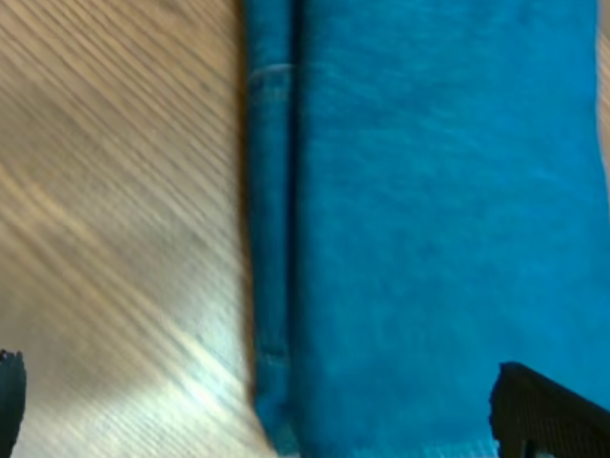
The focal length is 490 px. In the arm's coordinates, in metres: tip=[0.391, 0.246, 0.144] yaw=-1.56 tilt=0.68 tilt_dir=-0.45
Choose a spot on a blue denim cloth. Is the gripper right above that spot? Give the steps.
Blue denim cloth: pixel (434, 245)
Spot straight below the gripper: (146, 318)
Offset right in the picture ~ 0.128 m
Offset up in the picture ~ 0.037 m
Picture right, in the arm's axes = (cos(yaw), sin(yaw)) = (cos(-1.56), sin(-1.56)) = (0.011, -1.000)
Picture up, in the arm's axes = (-sin(yaw), cos(yaw)) = (1.000, 0.011)
Move = offset right * picture right + offset up * picture up = 0.128 * (0.011, -1.000) + 0.037 * (1.000, 0.011) = (0.038, -0.128) m
New position = tip + move = (0.391, 0.246) + (0.038, -0.128) = (0.429, 0.118) m
Distance to move = sqrt(0.038**2 + (-0.128)**2) = 0.134 m
Lined up (within 0.02 m)? 0.134 >= 0.02, so no
